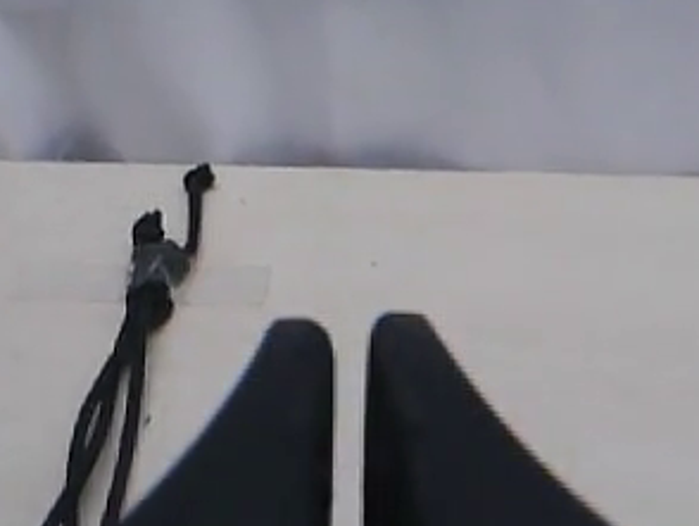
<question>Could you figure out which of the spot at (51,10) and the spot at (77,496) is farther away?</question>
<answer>spot at (51,10)</answer>
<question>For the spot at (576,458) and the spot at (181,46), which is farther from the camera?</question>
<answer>spot at (181,46)</answer>
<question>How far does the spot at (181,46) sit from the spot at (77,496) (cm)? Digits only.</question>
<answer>28.1</answer>
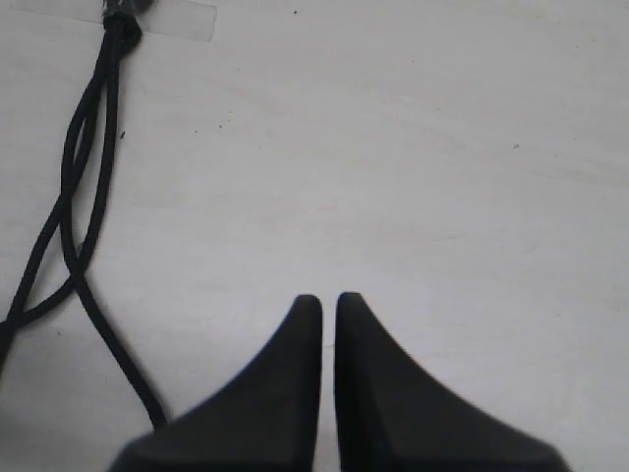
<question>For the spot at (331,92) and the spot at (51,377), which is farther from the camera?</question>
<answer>spot at (331,92)</answer>
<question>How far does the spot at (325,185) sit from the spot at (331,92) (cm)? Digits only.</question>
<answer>6.9</answer>
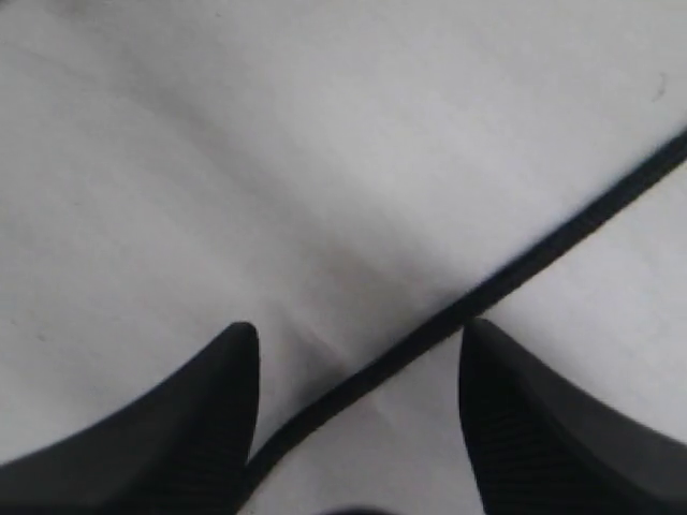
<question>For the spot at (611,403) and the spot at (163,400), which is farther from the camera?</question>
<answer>spot at (611,403)</answer>
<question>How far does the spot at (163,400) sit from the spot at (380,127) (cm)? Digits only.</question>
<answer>10.0</answer>
